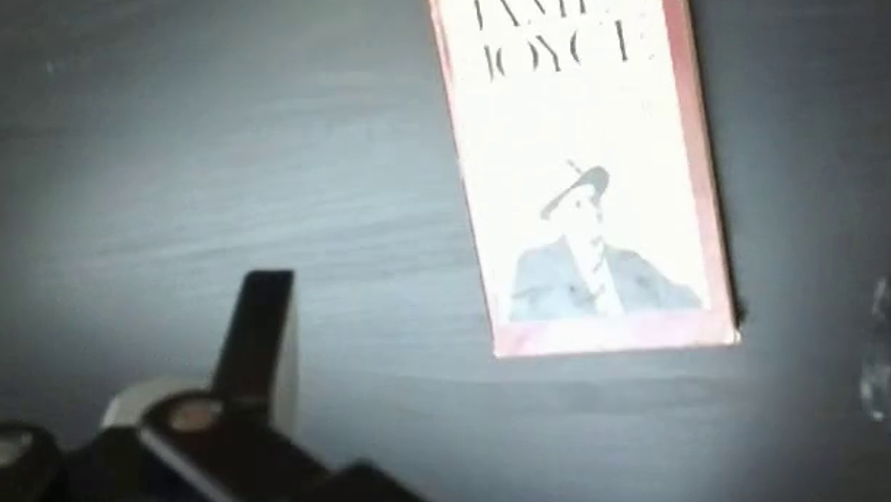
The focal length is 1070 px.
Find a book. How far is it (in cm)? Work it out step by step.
Location: (556, 8)
Edge pixels: (460, 171), (705, 123)
Apparent size = sqrt((705 - 460)^2 + (171 - 123)^2) = 250 px
Actual size: about 10.8 cm
Distance from the camera = focal length * actual size / apparent size = 1070 * 10.8 / 250 = 46.2 cm
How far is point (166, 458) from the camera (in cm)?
10.9
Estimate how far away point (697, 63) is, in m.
0.442
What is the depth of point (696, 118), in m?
0.443
